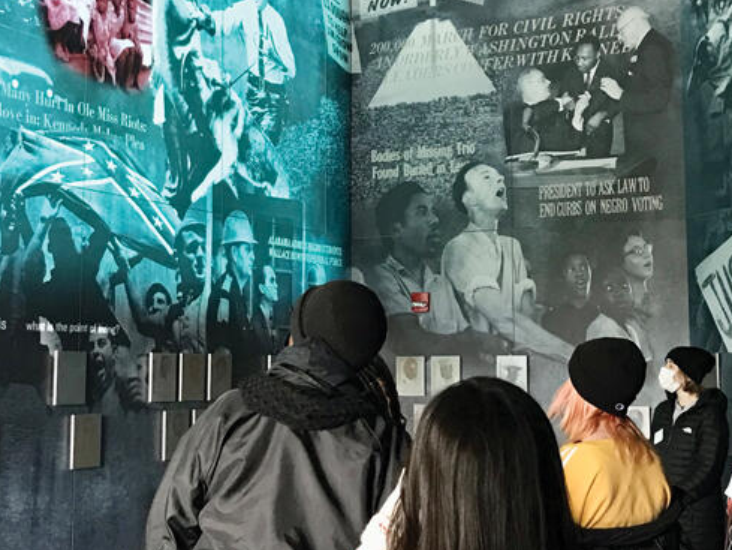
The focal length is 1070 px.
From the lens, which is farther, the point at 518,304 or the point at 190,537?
the point at 518,304

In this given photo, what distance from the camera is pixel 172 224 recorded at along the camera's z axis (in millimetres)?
7151

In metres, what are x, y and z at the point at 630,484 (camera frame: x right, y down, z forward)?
(0.72, 0.57, 2.91)

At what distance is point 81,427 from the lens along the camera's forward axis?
636 cm

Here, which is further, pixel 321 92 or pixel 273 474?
pixel 321 92

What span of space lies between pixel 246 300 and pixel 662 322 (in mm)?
3004

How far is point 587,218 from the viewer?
317 inches

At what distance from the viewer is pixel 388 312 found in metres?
8.72

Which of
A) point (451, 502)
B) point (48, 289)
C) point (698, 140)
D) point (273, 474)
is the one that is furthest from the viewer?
point (698, 140)

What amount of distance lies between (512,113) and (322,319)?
6085 millimetres

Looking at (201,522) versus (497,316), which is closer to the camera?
(201,522)

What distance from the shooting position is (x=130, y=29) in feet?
22.5

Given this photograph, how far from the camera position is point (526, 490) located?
59.4 inches

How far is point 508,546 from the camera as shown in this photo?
150 centimetres

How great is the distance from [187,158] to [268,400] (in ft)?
15.9

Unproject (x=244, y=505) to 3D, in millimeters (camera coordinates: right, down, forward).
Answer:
(-297, 565, 2675)

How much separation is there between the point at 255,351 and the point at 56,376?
6.46 ft

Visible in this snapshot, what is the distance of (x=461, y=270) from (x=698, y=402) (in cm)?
272

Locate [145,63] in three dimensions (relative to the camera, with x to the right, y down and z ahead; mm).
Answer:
(-1424, -1367, 6962)

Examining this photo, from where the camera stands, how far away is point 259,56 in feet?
26.5

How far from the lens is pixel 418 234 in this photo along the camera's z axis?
8.73 meters

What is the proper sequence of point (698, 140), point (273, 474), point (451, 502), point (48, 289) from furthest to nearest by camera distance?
point (698, 140) → point (48, 289) → point (273, 474) → point (451, 502)

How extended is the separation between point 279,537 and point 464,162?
20.5 ft
